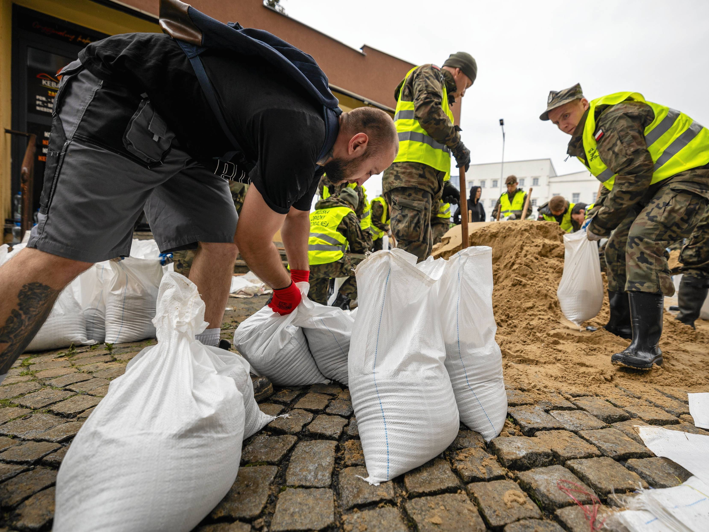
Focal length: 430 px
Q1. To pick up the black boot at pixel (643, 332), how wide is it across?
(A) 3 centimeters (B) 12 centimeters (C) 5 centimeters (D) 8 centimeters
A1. (B) 12 centimeters

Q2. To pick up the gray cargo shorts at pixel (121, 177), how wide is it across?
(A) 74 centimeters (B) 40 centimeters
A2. (B) 40 centimeters

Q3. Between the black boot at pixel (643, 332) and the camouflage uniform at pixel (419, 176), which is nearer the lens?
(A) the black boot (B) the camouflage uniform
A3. (A) the black boot

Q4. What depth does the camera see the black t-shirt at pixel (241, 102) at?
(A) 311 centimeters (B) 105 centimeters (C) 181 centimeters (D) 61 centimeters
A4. (B) 105 centimeters

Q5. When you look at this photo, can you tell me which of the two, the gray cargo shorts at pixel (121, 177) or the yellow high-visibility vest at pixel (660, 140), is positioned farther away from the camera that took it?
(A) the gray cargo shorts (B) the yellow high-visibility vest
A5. (B) the yellow high-visibility vest

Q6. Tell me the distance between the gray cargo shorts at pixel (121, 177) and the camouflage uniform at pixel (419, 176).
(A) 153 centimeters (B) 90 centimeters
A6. (A) 153 centimeters

